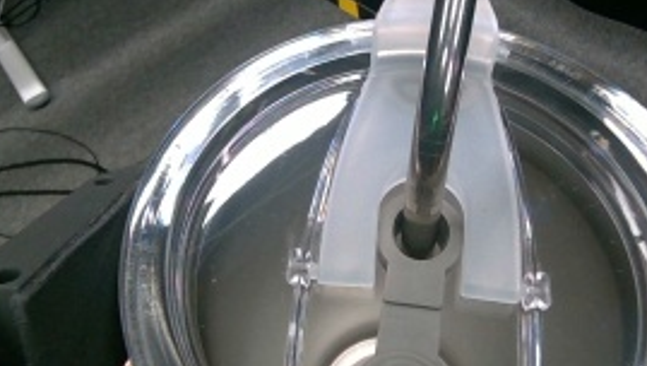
Is the distance from the camera to the spot at column 68, row 78 smaller than the distance from the camera to the spot at column 133, row 307? (Y/N)
N
How far away from the viewer does the spot at column 25, row 54 sit, in metres? No need to be exact.
1.8 metres
Work out which of the spot at column 107, row 304 and the spot at column 8, row 39 is closer to the camera.
the spot at column 107, row 304
Find the depth of the spot at column 162, row 87. (Unit: metres) No need to be exact.
1.6 metres
